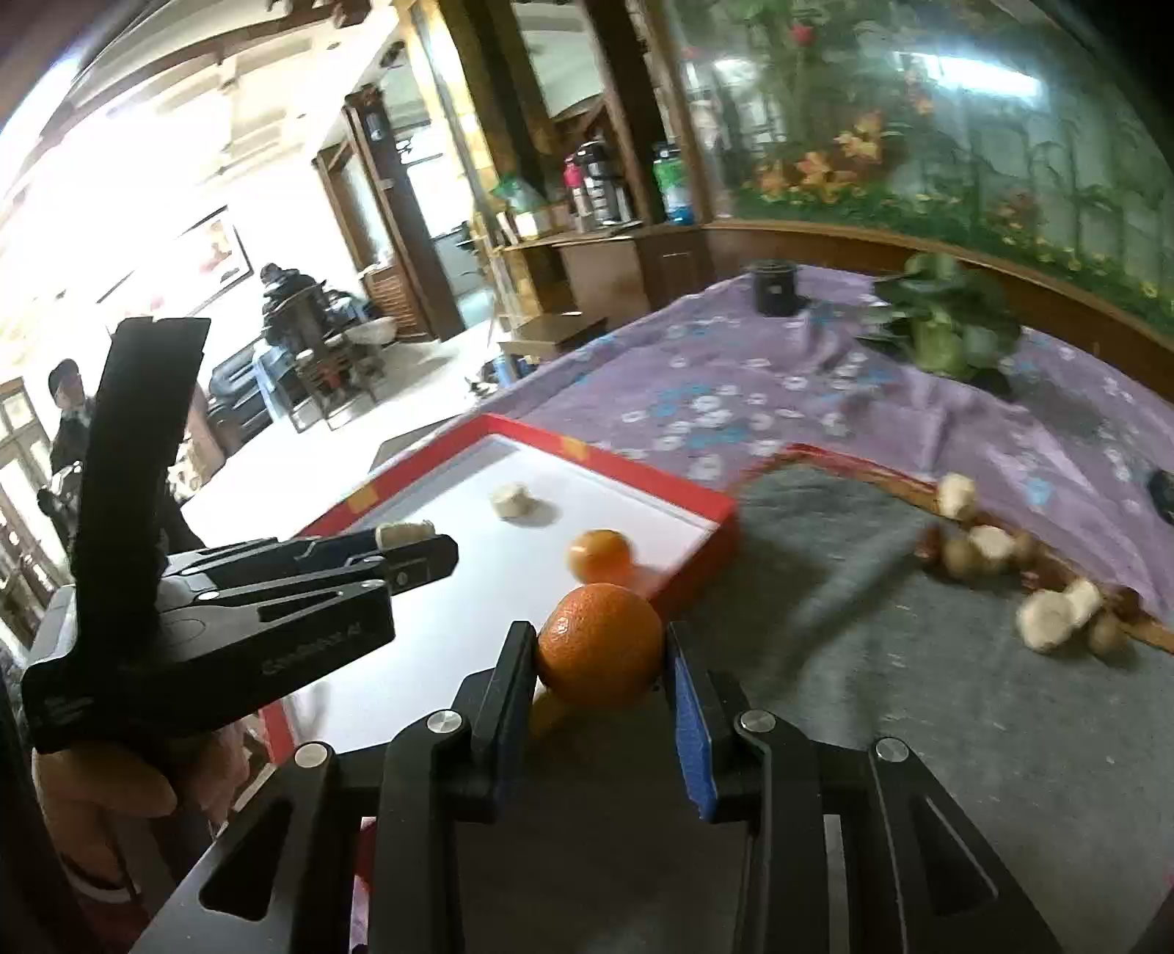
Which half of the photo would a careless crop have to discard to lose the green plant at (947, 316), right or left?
Right
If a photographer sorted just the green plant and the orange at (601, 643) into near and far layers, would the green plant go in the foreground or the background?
The background
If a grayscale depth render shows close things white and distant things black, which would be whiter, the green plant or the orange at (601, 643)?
The orange
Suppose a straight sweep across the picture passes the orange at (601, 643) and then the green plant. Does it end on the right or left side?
Right
